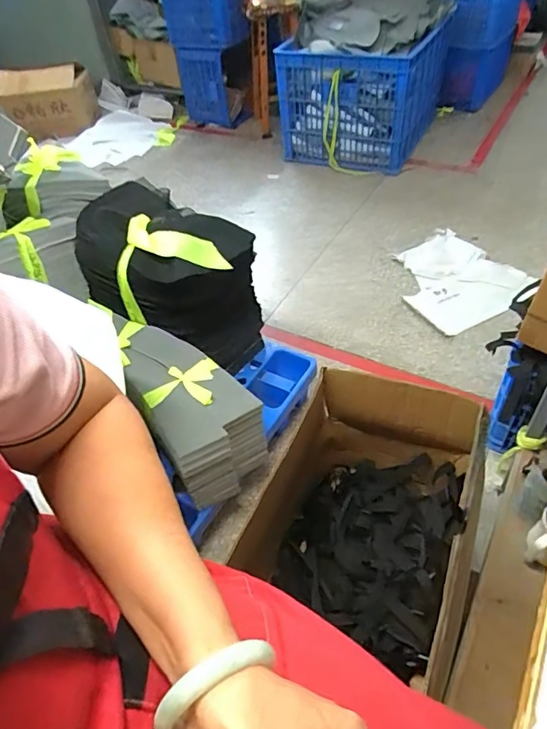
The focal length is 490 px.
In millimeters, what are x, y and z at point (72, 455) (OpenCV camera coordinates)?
(-139, 63, 340)

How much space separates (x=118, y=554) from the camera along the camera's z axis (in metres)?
0.31

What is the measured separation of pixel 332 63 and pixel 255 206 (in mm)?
635

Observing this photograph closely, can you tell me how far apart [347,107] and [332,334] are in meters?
1.09

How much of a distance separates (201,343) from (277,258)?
2.866ft

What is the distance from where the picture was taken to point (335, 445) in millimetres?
1126

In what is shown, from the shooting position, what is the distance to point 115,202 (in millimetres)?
1182

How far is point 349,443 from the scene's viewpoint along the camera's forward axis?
1.12 metres

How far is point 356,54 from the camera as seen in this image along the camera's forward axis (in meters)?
1.96

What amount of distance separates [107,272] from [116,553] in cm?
92.5

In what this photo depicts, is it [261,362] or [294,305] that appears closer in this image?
[261,362]

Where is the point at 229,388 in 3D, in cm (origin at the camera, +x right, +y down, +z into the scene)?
(-9.1, 4.9, 102.2)

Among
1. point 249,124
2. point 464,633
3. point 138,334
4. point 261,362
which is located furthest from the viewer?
point 249,124

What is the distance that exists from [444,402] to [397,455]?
0.27 m

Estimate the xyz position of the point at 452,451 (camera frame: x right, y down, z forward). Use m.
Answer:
(0.363, 0.176, 0.994)

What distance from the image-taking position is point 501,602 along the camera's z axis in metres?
0.85

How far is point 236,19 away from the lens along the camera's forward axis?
231.7 cm

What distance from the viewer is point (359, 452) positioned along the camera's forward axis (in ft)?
3.75

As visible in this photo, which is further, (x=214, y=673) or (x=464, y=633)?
(x=464, y=633)

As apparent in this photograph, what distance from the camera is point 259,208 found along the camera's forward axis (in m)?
2.15

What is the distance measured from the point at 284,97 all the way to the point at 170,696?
2350 mm

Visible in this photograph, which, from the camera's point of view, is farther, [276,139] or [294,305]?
[276,139]

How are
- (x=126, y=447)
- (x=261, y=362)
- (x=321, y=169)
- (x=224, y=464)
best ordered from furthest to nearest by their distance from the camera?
(x=321, y=169)
(x=261, y=362)
(x=224, y=464)
(x=126, y=447)
